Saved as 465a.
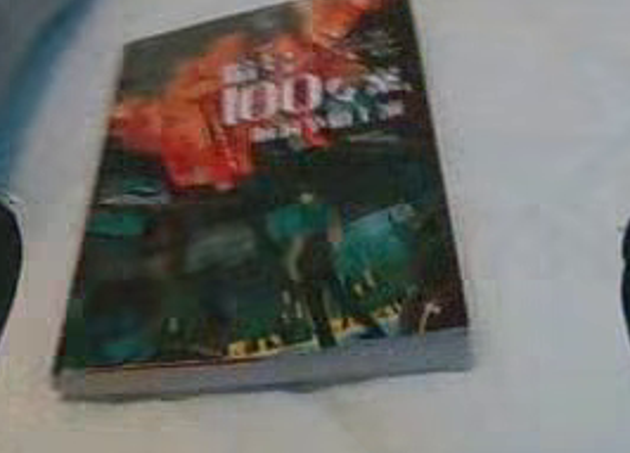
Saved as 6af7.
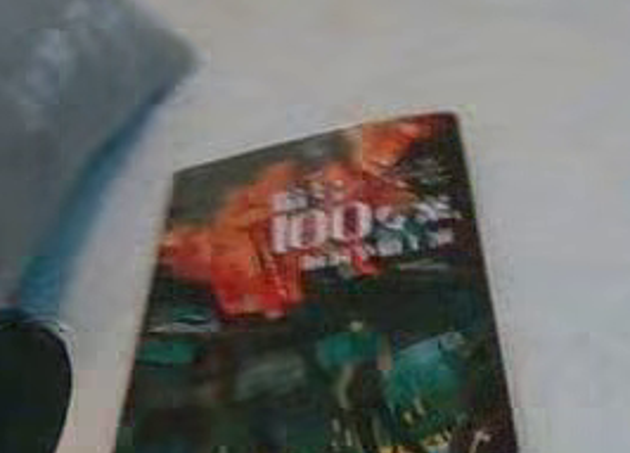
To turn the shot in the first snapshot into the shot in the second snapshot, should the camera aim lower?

no

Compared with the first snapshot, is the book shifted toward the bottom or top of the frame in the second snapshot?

bottom

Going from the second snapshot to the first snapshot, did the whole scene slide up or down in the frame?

up

